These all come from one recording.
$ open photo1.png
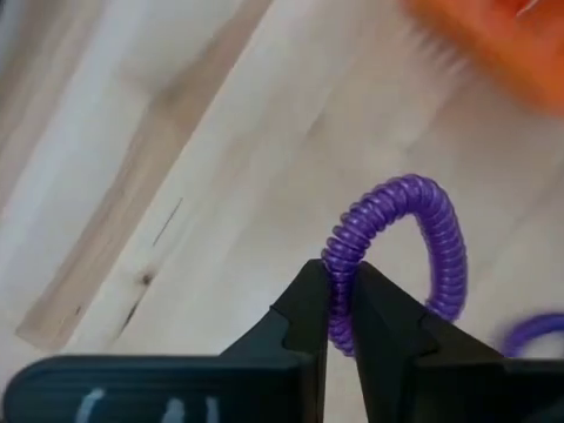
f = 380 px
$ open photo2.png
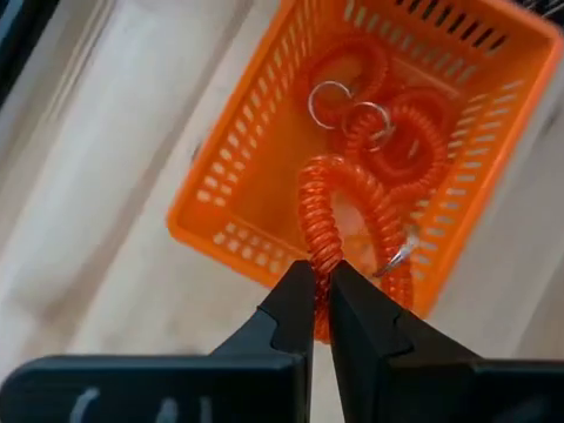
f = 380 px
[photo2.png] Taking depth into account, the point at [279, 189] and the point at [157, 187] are 6.8 cm apart.
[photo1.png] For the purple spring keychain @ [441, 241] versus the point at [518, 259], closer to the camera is the purple spring keychain @ [441, 241].
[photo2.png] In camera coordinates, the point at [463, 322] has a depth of 21.3 cm.
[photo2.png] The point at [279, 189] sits 21.4 cm from the camera.
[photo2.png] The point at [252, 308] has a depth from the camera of 21.3 cm.
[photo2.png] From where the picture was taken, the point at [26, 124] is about 22.1 cm away.
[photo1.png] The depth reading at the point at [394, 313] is 7.2 cm.
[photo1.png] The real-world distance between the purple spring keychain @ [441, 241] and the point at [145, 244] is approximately 14.5 cm.
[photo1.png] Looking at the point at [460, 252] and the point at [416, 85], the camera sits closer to the point at [460, 252].
